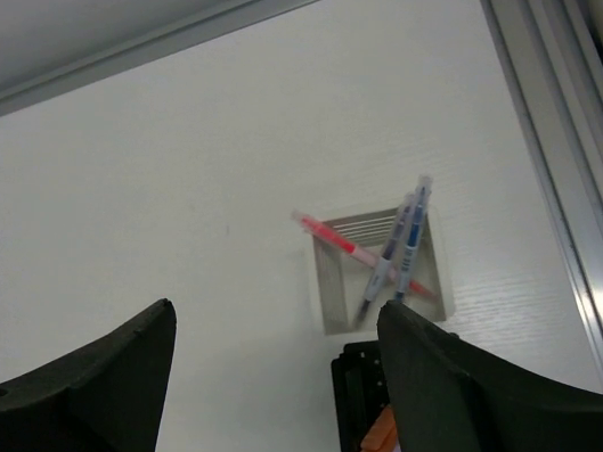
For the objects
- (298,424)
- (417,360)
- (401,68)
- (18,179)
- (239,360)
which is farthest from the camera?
(18,179)

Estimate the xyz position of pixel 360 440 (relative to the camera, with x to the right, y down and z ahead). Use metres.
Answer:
(0.037, 0.134, 0.274)

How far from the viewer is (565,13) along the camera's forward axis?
412 millimetres

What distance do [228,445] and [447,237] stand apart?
260mm

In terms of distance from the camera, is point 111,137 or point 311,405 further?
point 111,137

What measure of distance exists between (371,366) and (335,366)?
36mm

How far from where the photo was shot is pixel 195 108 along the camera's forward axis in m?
0.472

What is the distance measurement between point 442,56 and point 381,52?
56 millimetres

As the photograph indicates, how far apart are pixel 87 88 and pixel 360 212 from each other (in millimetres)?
400

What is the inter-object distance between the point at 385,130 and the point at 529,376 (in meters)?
0.348

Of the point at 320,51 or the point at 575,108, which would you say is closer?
the point at 575,108

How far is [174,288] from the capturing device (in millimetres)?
429

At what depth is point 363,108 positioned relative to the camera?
424mm

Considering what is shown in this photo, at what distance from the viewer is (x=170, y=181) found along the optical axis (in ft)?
1.507

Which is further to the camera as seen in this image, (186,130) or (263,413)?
(186,130)

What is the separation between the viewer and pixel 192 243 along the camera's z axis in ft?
1.431

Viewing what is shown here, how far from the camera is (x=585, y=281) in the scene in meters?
0.350

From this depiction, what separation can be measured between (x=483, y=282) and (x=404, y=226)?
4.81 inches

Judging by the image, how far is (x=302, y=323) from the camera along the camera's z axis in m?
0.390

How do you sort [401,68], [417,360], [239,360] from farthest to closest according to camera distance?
[401,68] → [239,360] → [417,360]

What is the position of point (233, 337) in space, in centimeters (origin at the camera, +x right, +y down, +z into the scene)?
(-6.3, 10.2, 40.3)

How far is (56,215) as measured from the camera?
48.8 centimetres

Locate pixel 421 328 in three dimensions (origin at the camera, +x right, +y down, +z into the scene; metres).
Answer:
(0.031, 0.026, 0.115)
